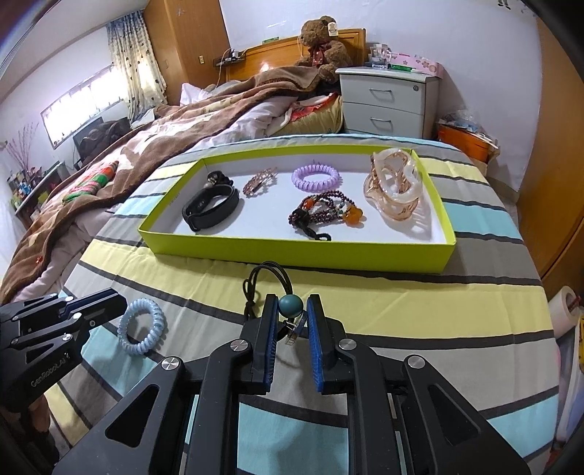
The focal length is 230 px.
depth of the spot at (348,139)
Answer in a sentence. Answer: The spot at (348,139) sits about 323 millimeters away.
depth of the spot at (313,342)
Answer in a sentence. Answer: The spot at (313,342) sits about 84 millimeters away.
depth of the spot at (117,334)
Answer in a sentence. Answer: The spot at (117,334) sits about 147 millimeters away.
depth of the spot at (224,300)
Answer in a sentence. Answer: The spot at (224,300) sits about 162 millimeters away.
